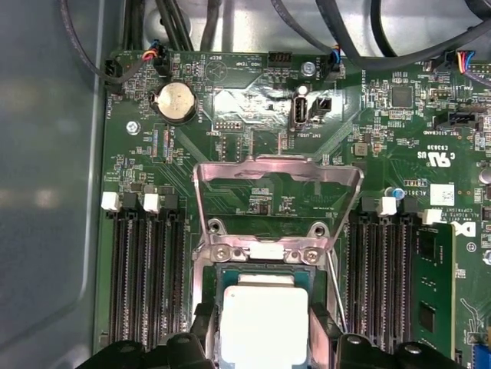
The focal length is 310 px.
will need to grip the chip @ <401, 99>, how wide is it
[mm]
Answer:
11 millimetres
